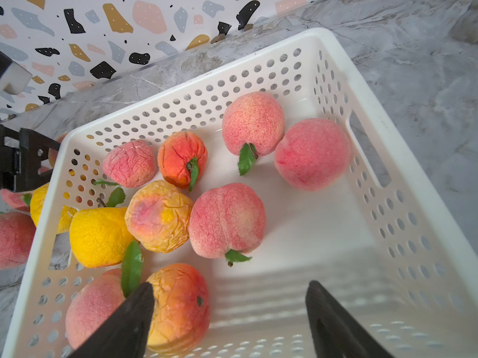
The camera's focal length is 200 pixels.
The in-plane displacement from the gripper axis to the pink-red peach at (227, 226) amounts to 4 millimeters to the left and 22 millimeters down.
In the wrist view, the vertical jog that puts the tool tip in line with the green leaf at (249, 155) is 10 millimeters up.
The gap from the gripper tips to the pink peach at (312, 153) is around 123 millimeters.
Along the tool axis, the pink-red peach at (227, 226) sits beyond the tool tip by 72 millimeters.
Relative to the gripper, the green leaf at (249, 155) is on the right.
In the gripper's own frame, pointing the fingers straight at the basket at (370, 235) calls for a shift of 132 millimeters to the right and 43 millimeters down.
